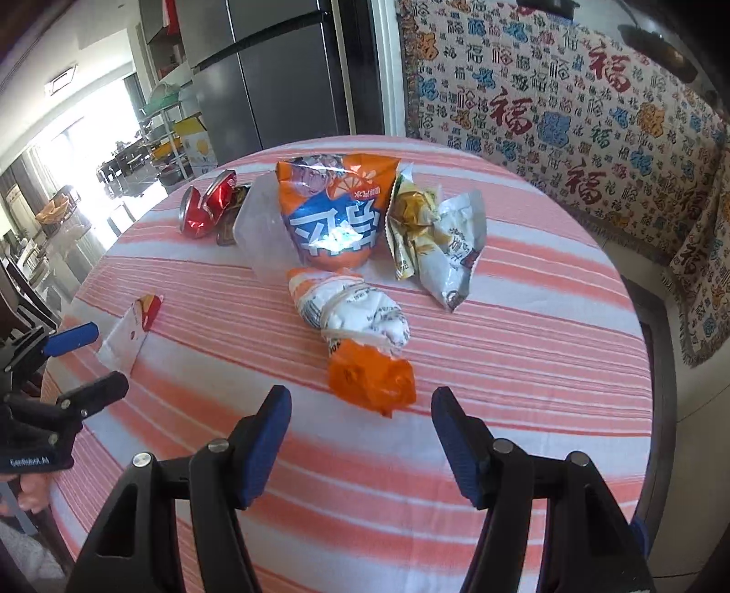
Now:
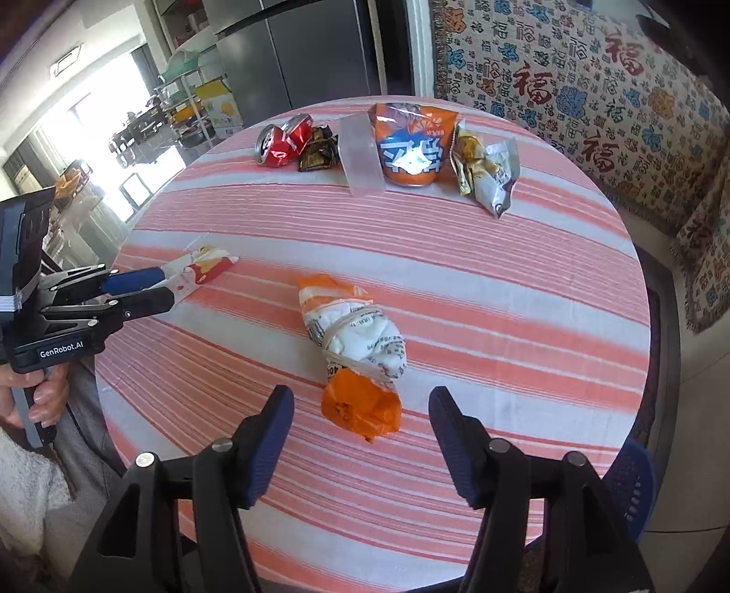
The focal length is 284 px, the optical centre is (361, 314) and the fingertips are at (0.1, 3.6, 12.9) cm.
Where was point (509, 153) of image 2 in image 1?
[473, 210]
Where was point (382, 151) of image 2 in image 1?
[293, 229]
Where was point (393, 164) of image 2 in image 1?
[310, 245]
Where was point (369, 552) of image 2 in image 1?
out of view
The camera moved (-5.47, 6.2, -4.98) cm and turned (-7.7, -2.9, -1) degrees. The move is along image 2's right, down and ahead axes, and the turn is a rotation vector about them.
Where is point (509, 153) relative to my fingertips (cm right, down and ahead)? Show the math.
In image 1: (473, 210)
Lens distortion: too large to triangulate
Depth by eye: about 20.9 cm
Right of the camera: about 14.0 cm
Down from the camera: about -15.2 cm
Offset = (right, down, depth) - fingertips = (14.0, -15.2, 20.9) - (0.1, 3.6, 12.9) = (13.9, -18.8, 8.0) cm
Is that point where the fingertips would close? no
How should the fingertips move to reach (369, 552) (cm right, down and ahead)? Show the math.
In image 1: out of view, so can't triangulate
Depth by eye: about 12.0 cm
Right of the camera: about 0.5 cm
Down from the camera: about 13.7 cm
Offset = (right, down, depth) - fingertips = (0.5, 13.7, 12.0) - (0.1, 3.6, 12.9) = (0.4, 10.1, -0.9) cm
Is that point where the fingertips would close? no
